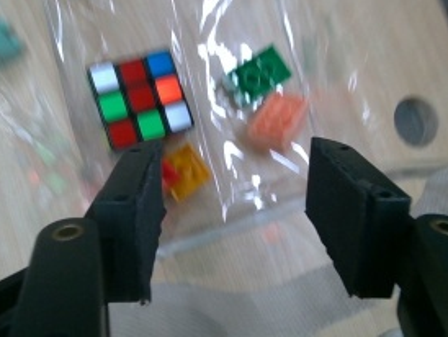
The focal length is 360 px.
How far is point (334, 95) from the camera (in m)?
0.32
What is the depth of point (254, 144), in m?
0.30
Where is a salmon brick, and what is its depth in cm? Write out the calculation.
Location: (277, 118)
Edge pixels: (259, 148), (295, 94)
Size in pixels = √((295 - 259)² + (148 - 94)²) = 65 px
Physical size ≈ 5.5 cm
Depth = focal length × physical size / size in pixels = 360 × 5.5 / 65 = 30.5 cm
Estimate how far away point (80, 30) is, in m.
0.28
